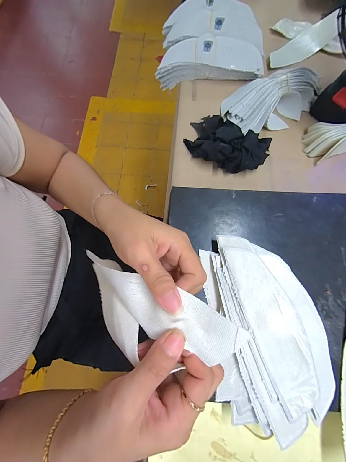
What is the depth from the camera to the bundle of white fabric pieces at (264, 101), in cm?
35.5
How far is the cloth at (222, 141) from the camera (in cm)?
33.7
